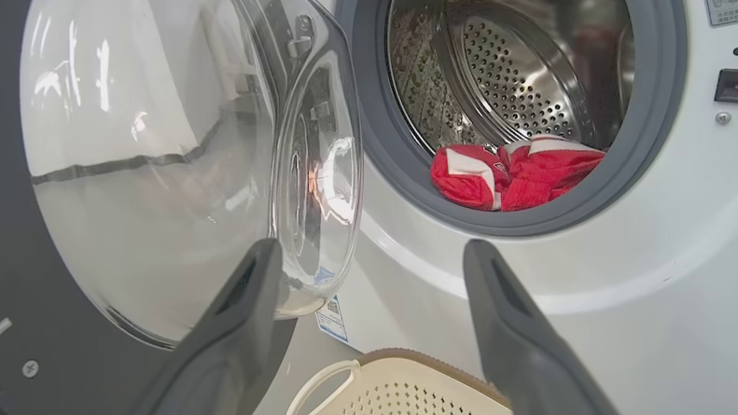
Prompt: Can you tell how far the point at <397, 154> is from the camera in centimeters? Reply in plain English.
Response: Somewhere near 52.2 cm.

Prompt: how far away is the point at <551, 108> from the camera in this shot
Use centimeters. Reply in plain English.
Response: 73.3 cm from the camera.

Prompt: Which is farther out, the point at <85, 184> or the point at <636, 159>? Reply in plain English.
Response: Probably the point at <636, 159>.

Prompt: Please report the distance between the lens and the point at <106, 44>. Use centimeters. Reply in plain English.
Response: It's 20.5 cm away.

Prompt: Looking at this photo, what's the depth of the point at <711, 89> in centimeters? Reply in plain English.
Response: That's 29.7 cm.

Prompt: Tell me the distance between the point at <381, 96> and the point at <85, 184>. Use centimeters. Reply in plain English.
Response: Roughly 37.6 cm.

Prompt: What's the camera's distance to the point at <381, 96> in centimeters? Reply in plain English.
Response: Its depth is about 52.9 cm.

